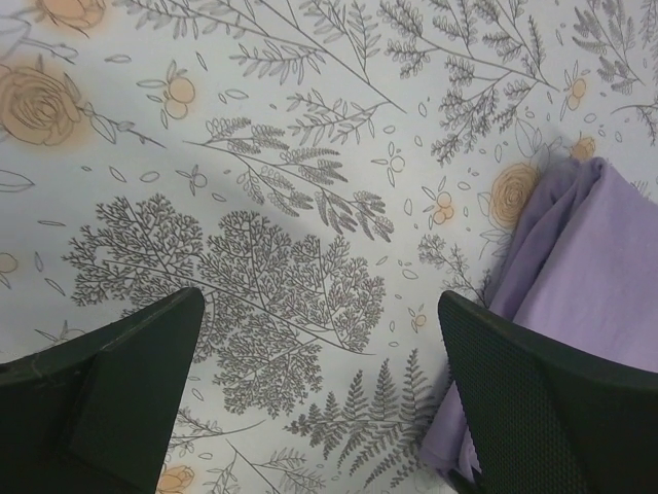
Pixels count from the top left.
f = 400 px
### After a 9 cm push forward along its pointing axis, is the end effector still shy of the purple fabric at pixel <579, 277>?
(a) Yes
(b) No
(b) No

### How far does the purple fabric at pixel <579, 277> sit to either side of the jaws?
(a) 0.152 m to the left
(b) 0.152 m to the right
(b) 0.152 m to the right

